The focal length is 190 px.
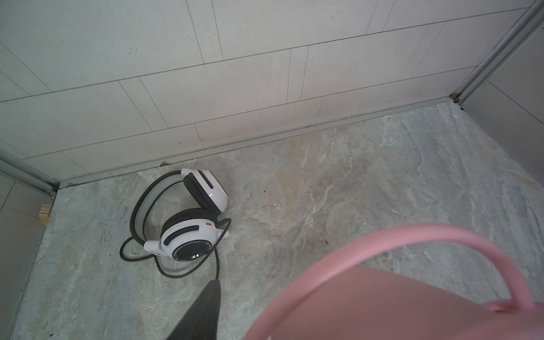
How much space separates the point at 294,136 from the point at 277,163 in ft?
0.317

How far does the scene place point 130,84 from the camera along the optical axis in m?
0.361

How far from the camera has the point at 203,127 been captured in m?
0.482

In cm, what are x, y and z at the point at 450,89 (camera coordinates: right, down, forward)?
(57.7, -26.3, 58.3)

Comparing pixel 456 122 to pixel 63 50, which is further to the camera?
pixel 456 122

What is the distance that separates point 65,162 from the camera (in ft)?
1.515

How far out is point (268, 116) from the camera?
0.503 m

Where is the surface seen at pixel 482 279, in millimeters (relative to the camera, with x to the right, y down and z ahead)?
(404, 168, 348)

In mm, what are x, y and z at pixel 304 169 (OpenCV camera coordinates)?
(104, -27, 473)

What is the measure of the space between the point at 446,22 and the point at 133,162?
0.803 metres

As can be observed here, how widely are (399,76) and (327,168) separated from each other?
30.3 centimetres

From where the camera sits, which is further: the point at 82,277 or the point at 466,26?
the point at 466,26

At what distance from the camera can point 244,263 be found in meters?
0.375

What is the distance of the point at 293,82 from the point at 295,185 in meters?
0.225

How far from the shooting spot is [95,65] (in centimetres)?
32.3

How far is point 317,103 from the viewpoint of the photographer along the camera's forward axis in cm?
50.8

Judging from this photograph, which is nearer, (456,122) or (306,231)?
(306,231)

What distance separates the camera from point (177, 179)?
1.483ft

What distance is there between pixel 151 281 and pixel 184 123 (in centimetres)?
32.6

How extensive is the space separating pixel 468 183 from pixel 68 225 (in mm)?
919

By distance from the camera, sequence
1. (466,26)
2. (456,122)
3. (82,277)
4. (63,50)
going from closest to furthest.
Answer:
1. (63,50)
2. (82,277)
3. (466,26)
4. (456,122)

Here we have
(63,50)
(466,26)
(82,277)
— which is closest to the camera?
(63,50)

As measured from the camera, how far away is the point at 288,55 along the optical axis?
1.277 ft
